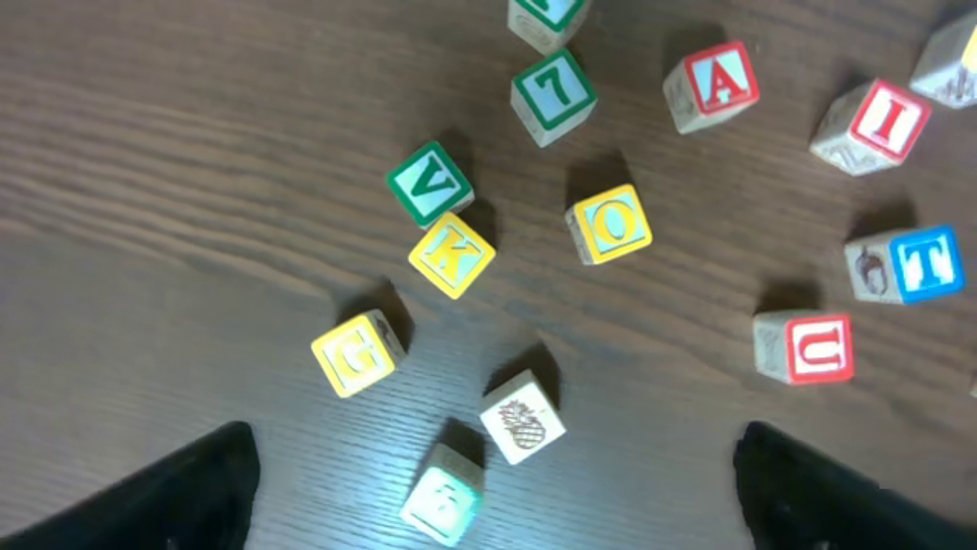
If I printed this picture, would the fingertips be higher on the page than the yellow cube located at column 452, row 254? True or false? False
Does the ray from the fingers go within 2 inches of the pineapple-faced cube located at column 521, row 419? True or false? False
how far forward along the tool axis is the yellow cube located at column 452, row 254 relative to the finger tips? 5.4 inches
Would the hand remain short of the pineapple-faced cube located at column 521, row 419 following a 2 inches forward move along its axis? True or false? True
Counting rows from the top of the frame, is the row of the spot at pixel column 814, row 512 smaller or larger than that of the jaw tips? Larger
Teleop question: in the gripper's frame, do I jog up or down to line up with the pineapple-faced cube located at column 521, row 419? Down
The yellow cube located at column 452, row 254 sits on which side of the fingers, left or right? Left
